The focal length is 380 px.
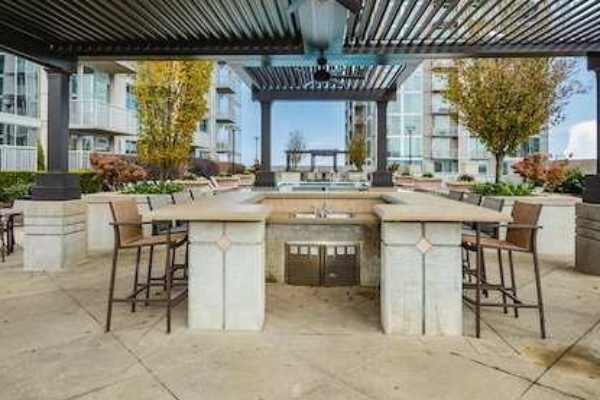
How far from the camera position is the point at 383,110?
10.5 meters

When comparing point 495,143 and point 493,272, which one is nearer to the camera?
point 493,272

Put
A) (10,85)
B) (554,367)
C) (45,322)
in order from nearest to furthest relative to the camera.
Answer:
1. (554,367)
2. (45,322)
3. (10,85)

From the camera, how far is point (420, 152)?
40270mm

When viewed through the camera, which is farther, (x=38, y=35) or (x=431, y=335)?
(x=38, y=35)

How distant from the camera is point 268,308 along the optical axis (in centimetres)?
428

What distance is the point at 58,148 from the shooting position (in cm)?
613

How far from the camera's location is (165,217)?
133 inches

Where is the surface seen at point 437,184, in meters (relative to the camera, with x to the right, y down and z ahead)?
(4.71, -0.61, 12.95)

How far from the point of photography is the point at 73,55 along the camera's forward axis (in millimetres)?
6203

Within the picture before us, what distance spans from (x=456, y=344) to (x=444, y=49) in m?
4.69

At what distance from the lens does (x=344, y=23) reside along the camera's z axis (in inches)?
193

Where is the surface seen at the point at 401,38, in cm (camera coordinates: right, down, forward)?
(163, -263, 588)

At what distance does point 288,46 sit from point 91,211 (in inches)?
192

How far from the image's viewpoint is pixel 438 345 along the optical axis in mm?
3408

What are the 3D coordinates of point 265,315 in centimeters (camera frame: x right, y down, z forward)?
(-36, 117, 403)

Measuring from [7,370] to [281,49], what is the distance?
5.29 metres

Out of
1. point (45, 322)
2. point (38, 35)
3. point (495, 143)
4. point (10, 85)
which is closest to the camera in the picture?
point (45, 322)

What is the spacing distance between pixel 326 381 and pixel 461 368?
1.07 m

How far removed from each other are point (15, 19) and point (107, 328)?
4.45 m

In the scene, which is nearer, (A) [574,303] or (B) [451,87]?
(A) [574,303]

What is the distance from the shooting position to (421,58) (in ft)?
20.6

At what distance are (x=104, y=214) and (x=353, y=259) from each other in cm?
501
